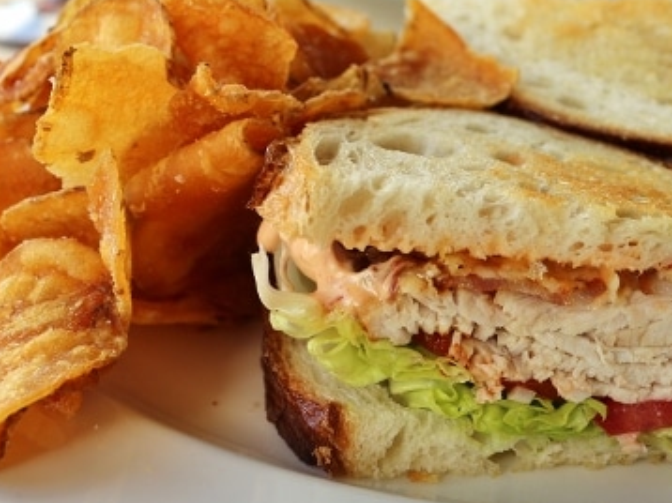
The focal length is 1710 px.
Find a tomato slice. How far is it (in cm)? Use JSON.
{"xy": [665, 413], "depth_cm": 30.1}
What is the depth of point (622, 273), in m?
0.296
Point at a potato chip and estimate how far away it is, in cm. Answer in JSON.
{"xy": [38, 66], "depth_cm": 32.0}
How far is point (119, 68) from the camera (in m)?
0.294
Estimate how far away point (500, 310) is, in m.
0.295
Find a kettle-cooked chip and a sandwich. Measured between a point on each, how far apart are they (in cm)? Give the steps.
Kettle-cooked chip: pixel (196, 211), depth ≈ 30.7 cm
Sandwich: pixel (590, 310), depth ≈ 29.4 cm
Offset across the image ≈ 7.2 cm
Depth offset = 30.7 - 29.4 = 1.3 cm
Distance = √(offset across the image² + depth offset²) = √(7.2² + 1.3²) = 7.3 cm
